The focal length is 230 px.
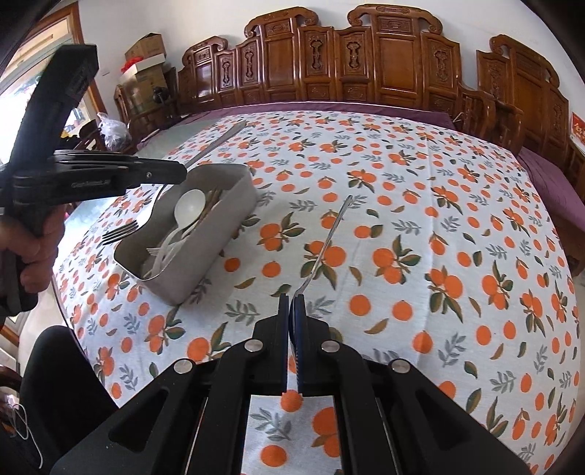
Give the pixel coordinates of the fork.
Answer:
(121, 232)

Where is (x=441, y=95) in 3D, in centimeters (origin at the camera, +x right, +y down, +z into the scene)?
(77.5, -78.1, 76.7)

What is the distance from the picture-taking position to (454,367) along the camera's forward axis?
13.8 cm

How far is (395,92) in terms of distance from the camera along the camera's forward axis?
893 mm

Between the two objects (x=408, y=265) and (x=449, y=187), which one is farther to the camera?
(x=449, y=187)

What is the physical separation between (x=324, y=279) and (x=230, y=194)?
15.0cm

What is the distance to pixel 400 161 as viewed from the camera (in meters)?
0.352

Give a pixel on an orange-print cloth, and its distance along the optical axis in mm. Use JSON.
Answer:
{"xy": [438, 255], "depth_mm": 217}

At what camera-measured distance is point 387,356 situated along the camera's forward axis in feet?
0.534

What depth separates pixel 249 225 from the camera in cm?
29.6

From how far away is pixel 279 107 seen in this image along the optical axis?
110.4 cm

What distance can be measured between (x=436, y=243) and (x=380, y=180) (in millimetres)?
140

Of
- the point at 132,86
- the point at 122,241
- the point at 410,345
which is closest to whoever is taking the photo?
the point at 410,345

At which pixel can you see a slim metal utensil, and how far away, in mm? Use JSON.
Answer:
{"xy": [329, 238], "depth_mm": 257}

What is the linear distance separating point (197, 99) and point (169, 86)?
0.426 meters

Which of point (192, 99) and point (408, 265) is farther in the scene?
point (192, 99)

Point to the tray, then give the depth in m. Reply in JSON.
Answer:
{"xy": [219, 234], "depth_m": 0.263}

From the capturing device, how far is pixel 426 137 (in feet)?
1.374

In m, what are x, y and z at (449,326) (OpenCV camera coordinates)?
(0.150, 0.075, 0.165)

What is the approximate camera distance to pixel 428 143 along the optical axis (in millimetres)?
397

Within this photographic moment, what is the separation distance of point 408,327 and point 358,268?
8.1 cm
